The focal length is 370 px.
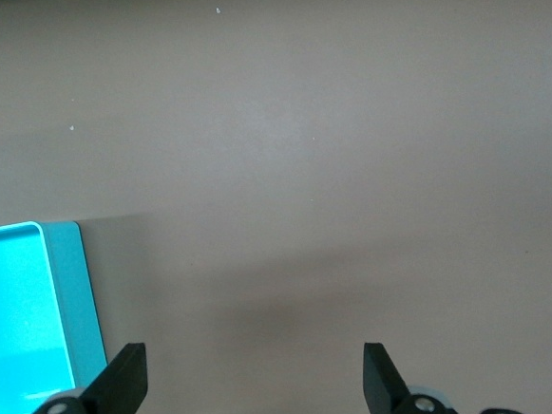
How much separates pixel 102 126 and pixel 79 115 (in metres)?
0.038

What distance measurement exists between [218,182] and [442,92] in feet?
1.189

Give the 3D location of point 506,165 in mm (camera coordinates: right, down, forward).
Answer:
(352, -63, 555)

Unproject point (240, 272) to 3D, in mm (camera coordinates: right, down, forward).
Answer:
(-55, 103, 573)

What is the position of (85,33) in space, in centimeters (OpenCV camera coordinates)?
(-28.3, -25.8, 54.9)

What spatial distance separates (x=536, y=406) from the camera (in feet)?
1.917

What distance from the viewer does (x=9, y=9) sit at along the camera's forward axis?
0.548 m

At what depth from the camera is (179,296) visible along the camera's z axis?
57.8 centimetres

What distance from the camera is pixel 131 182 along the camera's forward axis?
565 millimetres

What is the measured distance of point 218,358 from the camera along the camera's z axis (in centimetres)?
58.5

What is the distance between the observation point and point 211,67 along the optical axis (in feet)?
1.804

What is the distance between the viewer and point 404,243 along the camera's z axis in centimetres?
56.6

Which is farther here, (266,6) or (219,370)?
(219,370)

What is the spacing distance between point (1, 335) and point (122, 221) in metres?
0.268

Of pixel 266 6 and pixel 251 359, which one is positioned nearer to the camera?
pixel 266 6

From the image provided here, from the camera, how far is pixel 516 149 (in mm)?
553

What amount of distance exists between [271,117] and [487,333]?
0.482 metres

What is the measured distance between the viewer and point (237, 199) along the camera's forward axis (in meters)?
0.565

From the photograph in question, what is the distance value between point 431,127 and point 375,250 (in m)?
0.204

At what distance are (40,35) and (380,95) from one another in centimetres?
51.5
